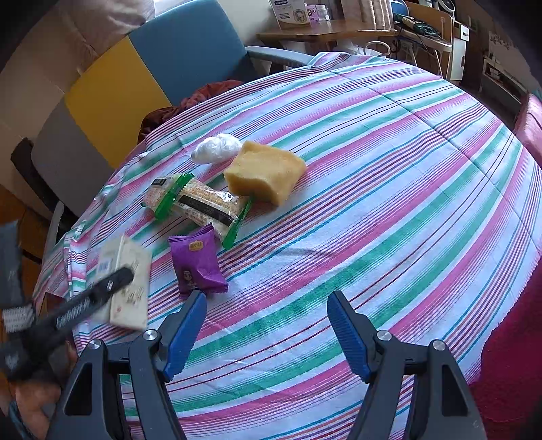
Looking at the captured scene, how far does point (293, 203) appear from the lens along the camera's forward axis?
0.207 meters

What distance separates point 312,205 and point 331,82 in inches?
11.21

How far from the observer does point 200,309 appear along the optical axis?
10.3cm

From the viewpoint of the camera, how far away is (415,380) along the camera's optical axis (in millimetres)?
54

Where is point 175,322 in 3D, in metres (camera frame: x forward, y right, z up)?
(0.083, -0.041, -0.039)

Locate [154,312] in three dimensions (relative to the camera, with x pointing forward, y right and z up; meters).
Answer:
(0.196, -0.123, -0.085)

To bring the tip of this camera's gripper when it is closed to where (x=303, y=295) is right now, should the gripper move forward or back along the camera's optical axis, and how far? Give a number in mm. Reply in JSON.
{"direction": "forward", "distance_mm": 35}

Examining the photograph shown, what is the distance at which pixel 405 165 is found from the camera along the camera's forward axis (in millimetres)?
187

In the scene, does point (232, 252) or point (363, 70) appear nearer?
point (232, 252)

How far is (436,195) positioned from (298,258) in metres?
0.162

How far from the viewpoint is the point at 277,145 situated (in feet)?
0.827

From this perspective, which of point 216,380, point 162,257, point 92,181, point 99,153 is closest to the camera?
point 216,380

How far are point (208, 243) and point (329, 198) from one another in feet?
0.403

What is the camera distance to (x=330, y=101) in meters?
0.269

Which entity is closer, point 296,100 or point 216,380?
point 216,380

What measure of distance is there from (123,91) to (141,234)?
0.725m

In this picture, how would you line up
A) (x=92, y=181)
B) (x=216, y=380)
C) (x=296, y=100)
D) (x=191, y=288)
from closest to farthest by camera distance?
1. (x=216, y=380)
2. (x=191, y=288)
3. (x=296, y=100)
4. (x=92, y=181)

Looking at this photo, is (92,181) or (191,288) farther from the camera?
(92,181)

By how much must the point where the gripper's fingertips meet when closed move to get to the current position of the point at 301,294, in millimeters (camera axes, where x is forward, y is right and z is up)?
(36, 28, -11)

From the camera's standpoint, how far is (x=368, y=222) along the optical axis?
0.569ft

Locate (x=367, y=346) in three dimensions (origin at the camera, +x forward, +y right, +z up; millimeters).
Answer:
(66, 39, -43)

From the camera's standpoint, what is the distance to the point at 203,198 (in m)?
0.212

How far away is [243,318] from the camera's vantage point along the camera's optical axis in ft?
0.555

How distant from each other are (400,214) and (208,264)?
0.601 ft

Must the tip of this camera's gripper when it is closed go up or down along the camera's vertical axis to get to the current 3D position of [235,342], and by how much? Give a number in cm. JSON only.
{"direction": "down", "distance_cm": 5.4}

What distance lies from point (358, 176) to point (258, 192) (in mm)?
107

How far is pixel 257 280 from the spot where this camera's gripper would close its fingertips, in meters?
0.053
